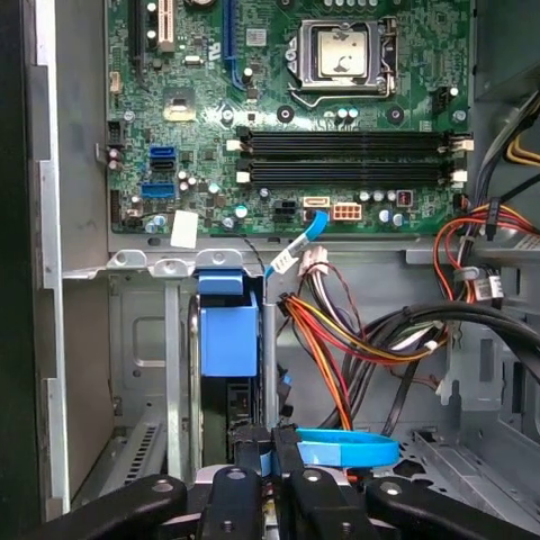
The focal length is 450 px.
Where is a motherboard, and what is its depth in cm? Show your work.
Pixel: (261, 113)
Opposite edges: (107, 117), (467, 117)
Size in pixels = 467 - 107 = 360 px
True size ≈ 25.0 cm
Distance from the camera = focal length · true size / size in pixels = 450 · 25.0 / 360 = 31.2 cm
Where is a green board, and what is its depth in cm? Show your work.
Pixel: (434, 27)
Opposite edges: (108, 117), (462, 117)
Size in pixels = 462 - 108 = 354 px
True size ≈ 24.6 cm
Distance from the camera = focal length · true size / size in pixels = 450 · 24.6 / 354 = 31.3 cm
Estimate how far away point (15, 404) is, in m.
0.155
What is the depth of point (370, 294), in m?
0.326
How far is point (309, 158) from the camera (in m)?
0.307
